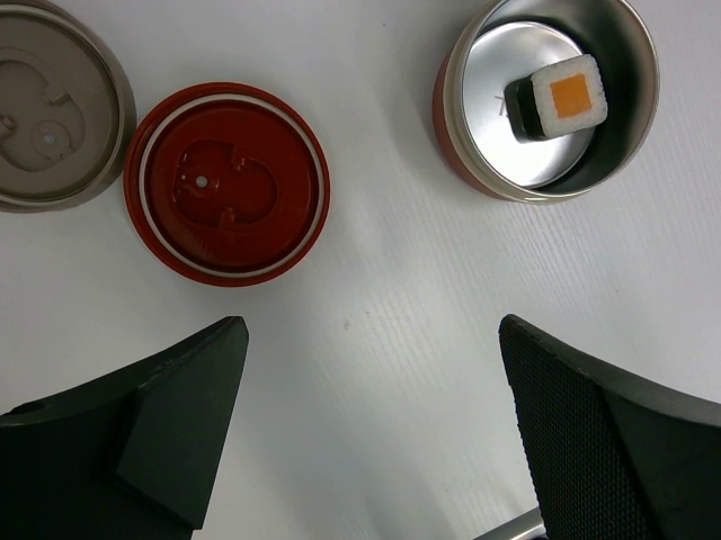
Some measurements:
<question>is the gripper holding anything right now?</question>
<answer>no, nothing between its fingers</answer>
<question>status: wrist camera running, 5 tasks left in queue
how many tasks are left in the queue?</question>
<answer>there are 5 tasks left in the queue.</answer>
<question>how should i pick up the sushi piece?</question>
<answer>gently, with a light grip so it doesn't squash</answer>
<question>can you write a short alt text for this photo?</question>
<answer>a gripper's open black fingers over a white table with a couple of round lids and a metal container holding a piece of sushi.</answer>
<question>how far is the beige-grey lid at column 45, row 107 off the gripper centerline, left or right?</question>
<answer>Close to 186 mm to the left.</answer>
